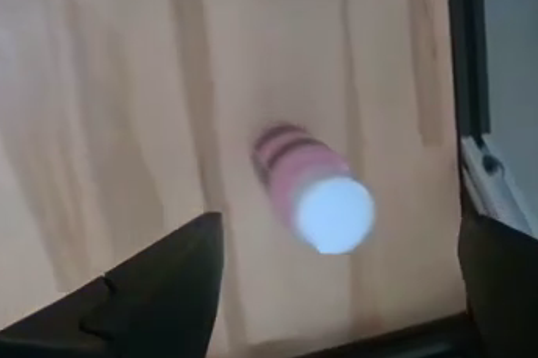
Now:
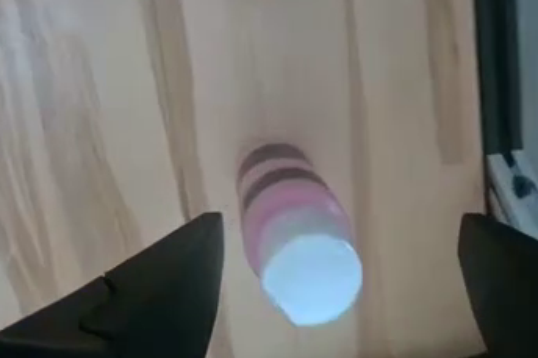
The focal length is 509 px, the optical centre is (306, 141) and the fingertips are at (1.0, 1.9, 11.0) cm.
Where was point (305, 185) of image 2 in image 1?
[316, 150]
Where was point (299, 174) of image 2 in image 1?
[309, 142]
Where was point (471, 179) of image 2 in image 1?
[447, 158]
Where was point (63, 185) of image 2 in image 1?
[96, 163]
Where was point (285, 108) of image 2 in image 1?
[291, 95]
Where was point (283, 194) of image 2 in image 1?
[304, 157]
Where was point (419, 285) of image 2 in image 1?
[405, 251]
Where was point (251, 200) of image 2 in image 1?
[271, 165]
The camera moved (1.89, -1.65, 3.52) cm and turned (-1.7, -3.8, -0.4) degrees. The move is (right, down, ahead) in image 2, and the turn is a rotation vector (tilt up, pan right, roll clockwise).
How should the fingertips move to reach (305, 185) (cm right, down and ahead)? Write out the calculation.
Match in image 1: (316, 150)
Lens distortion: small
Corrected for the turn = (316, 150) rotated by (1.7, 3.8, 0.4) degrees = (350, 135)
Parallax in y = 135 - 185 = -50 px
Pixels from centre = 135 - 141 = -6 px
Depth = (focal length · move down - pixels from centre · move ahead) / parallax = (509 · (-1.65) - (-6) · 3.52) / (-50) = (-839.85 - (-21.12)) / (-50) = -818.73 / (-50) = 16.4 cm
Right of the camera = (x - centre x) · depth / focal length = (305 - 306) · 16.4 / 509 = 0.0 cm
Down from the camera = (y - centre y) · depth / focal length = (185 - 141) · 16.4 / 509 = 1.4 cm
Offset = (right, down, depth) - fingertips = (0.0, 1.4, 16.4) - (1.0, 1.9, 11.0) = (-1.0, -0.5, 5.4) cm
Would the fingertips close on that exact spot? no
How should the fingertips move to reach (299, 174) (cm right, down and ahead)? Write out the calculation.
Match in image 1: (309, 142)
Lens distortion: small
Corrected for the turn = (309, 142) rotated by (1.7, 3.8, 0.4) degrees = (343, 127)
Parallax in y = 127 - 174 = -47 px
Pixels from centre = 127 - 141 = -14 px
Depth = (focal length · move down - pixels from centre · move ahead) / parallax = (509 · (-1.65) - (-14) · 3.52) / (-47) = (-839.85 - (-49.28)) / (-47) = -790.57 / (-47) = 16.8 cm
Right of the camera = (x - centre x) · depth / focal length = (299 - 306) · 16.8 / 509 = -0.2 cm
Down from the camera = (y - centre y) · depth / focal length = (174 - 141) · 16.8 / 509 = 1.1 cm
Offset = (right, down, depth) - fingertips = (-0.2, 1.1, 16.8) - (1.0, 1.9, 11.0) = (-1.2, -0.8, 5.8) cm
Would the fingertips close on that exact spot? no
